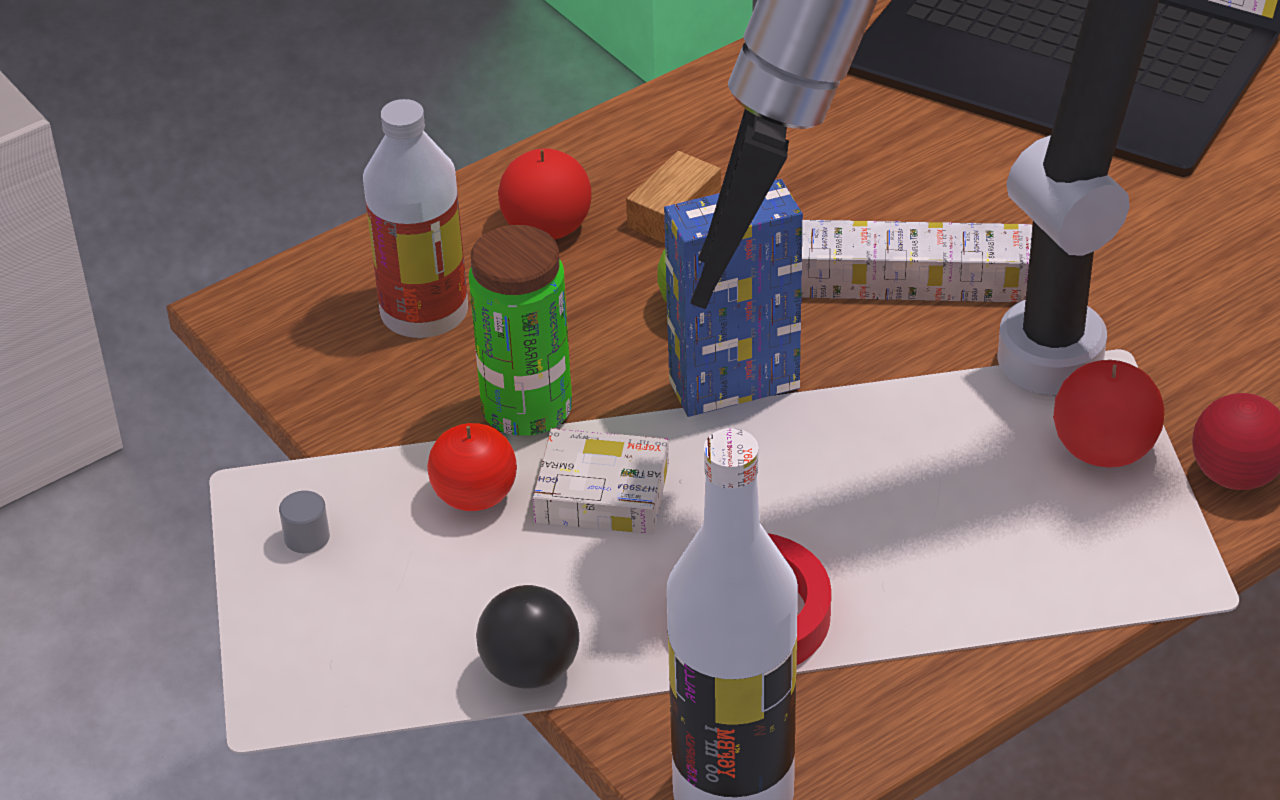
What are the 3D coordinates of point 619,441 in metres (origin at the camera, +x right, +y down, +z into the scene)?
(-0.014, 0.029, 1.875)

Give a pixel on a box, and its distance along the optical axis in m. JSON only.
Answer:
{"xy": [915, 260], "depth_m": 1.987}

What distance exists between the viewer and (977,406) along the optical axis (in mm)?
1927

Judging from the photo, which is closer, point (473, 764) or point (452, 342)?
point (452, 342)

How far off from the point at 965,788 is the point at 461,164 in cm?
108.6

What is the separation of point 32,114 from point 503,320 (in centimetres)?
92.8

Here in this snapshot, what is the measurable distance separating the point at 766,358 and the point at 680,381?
0.06m

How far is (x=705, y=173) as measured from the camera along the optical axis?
2.08 m

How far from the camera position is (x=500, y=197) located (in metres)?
2.05

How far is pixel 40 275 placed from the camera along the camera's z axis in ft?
8.82

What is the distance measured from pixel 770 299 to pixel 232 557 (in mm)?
411

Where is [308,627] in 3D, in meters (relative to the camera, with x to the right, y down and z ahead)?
(-0.221, 0.151, 1.793)

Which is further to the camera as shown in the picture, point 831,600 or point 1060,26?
point 1060,26

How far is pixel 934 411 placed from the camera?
1925 mm

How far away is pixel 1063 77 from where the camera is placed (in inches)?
86.13

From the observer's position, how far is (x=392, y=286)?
1.97 meters

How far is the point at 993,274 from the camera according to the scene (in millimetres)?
1991

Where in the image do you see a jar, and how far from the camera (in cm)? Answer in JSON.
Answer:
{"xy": [520, 330], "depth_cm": 184.1}

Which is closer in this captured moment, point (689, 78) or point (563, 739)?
point (563, 739)
